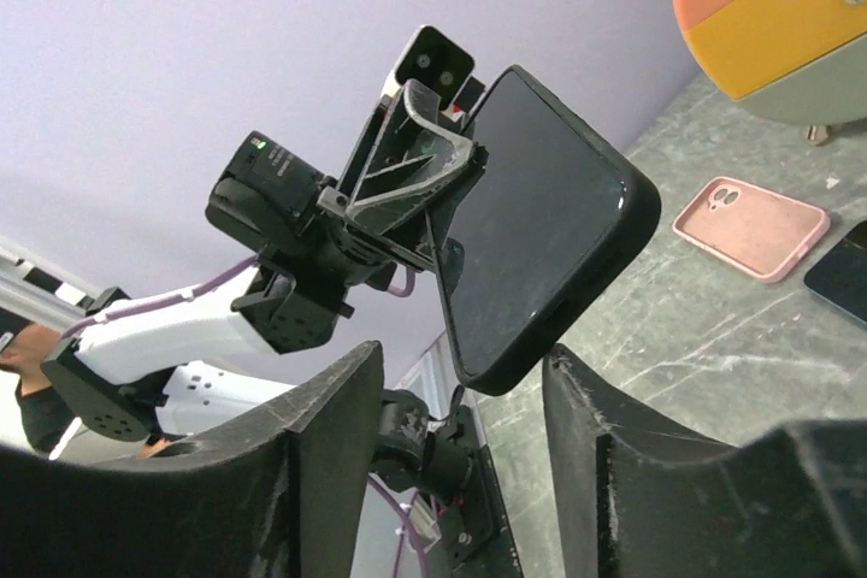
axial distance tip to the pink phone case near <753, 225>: 27.7 cm
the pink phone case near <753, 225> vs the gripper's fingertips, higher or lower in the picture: Higher
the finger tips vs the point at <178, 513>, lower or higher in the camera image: Higher
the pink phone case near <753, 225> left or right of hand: Right
